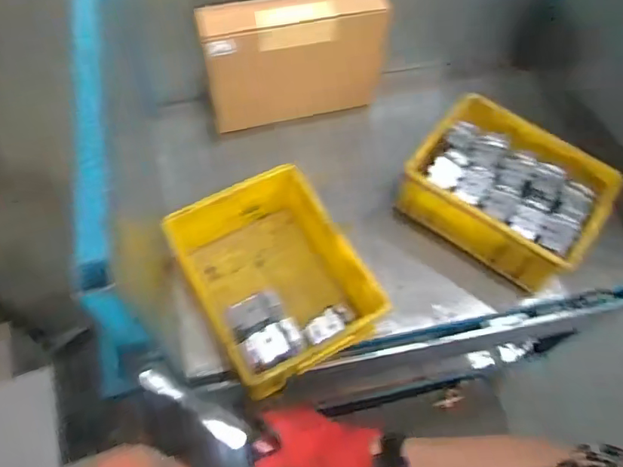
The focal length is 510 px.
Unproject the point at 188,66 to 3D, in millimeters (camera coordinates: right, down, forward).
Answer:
(-253, -345, 1049)

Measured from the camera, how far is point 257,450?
552mm

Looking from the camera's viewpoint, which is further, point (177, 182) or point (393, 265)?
point (177, 182)

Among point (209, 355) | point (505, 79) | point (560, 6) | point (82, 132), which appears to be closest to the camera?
point (82, 132)

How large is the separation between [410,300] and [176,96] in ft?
2.104

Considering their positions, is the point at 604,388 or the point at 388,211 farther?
the point at 604,388

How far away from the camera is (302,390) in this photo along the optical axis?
1.517 m

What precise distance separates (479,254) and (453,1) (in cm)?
61.1

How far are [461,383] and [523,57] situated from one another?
2.801 ft

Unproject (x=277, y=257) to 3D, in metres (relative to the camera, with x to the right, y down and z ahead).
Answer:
(-0.065, 0.045, 0.962)

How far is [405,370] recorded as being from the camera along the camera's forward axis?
4.736 ft

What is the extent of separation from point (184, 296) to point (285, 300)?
186 millimetres

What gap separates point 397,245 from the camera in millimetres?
1019

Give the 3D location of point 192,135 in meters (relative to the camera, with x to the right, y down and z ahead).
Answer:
(-0.264, -0.217, 1.129)

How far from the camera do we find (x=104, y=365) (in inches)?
33.52

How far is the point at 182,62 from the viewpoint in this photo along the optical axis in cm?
104.2

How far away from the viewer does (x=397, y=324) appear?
97.7 centimetres

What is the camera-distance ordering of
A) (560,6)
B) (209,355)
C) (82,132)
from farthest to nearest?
(560,6)
(209,355)
(82,132)

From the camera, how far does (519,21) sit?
1.079 m

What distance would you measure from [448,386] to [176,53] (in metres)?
1.088

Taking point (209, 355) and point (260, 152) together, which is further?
point (260, 152)

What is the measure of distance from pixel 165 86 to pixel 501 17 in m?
0.736

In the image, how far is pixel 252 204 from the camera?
89.7 cm
